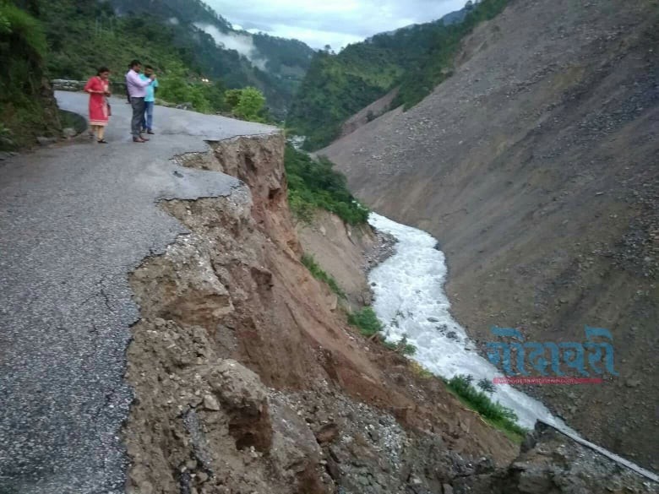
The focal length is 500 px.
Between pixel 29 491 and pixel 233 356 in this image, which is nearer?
pixel 29 491

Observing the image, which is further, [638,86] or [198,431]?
[638,86]

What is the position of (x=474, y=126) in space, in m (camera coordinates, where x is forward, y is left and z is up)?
(34.75, -9.98, 8.32)

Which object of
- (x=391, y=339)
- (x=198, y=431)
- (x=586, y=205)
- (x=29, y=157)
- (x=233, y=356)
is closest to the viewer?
(x=198, y=431)

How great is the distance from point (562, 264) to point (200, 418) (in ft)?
60.3

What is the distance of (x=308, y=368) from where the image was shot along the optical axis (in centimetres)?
673

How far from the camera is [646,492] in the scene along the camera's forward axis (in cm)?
547

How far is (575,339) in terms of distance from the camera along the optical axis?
1631 centimetres

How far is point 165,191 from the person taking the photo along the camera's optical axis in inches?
257

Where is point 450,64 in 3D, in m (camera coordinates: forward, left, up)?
(51.06, -12.27, 18.48)

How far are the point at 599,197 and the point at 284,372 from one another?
62.9ft

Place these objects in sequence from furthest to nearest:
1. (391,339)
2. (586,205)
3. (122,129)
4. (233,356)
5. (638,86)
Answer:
(638,86), (586,205), (391,339), (122,129), (233,356)

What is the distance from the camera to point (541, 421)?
23.2 feet

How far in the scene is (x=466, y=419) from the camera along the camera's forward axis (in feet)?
33.6

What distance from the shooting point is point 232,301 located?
5504mm

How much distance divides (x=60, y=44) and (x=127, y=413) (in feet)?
92.3

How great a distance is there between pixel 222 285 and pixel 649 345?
14581 mm

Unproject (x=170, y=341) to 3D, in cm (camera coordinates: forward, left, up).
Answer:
(395, 125, -74)

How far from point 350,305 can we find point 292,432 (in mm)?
12040

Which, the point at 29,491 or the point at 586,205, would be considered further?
the point at 586,205

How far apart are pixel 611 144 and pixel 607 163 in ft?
4.84

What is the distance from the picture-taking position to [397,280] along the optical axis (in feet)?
73.7

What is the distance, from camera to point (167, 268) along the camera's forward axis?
471 cm
